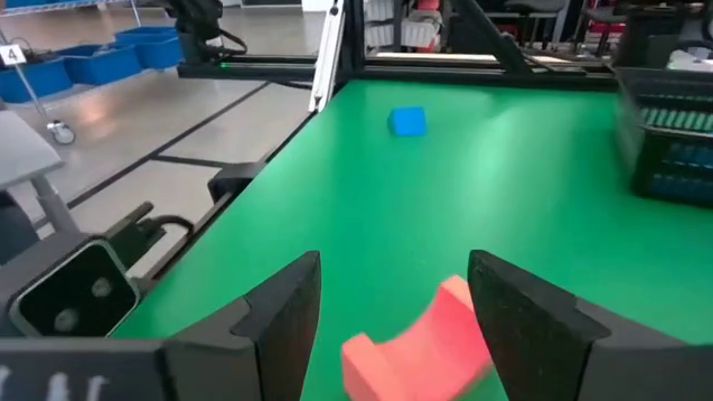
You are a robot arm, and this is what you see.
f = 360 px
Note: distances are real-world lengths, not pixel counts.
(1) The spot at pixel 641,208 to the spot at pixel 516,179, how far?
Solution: Close to 3.1 inches.
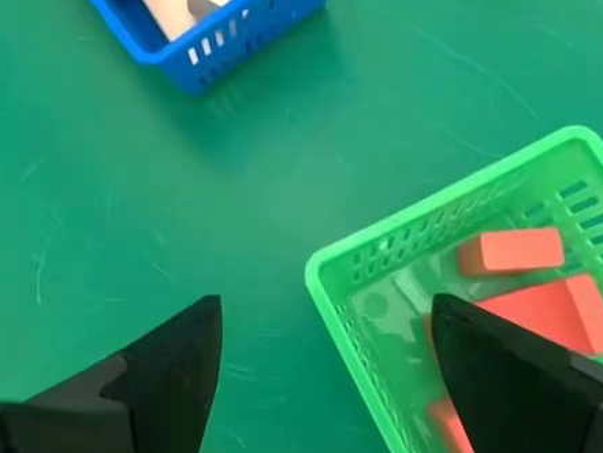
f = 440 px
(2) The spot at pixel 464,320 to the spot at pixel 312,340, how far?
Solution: Close to 4.6 inches.
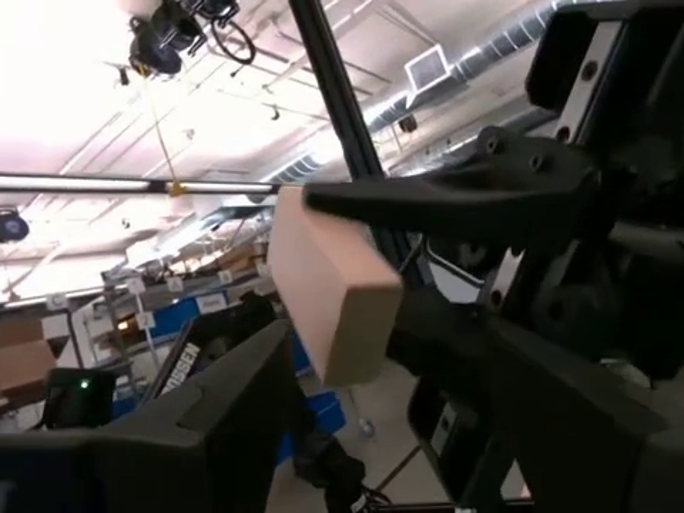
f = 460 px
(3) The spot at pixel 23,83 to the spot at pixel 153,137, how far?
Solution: Close to 44.9 inches.
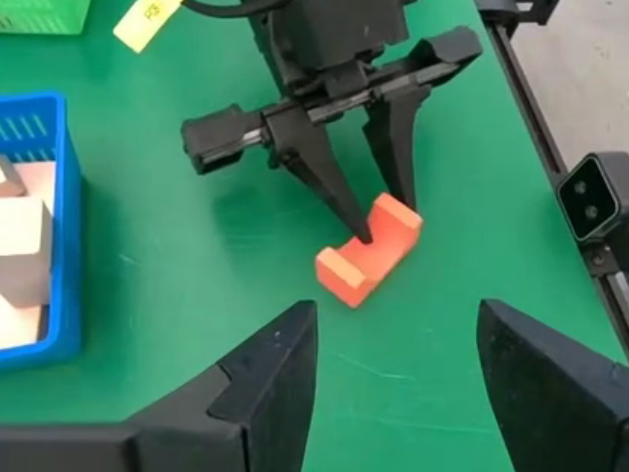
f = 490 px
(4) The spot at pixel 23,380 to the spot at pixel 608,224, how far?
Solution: Close to 13.6 inches.
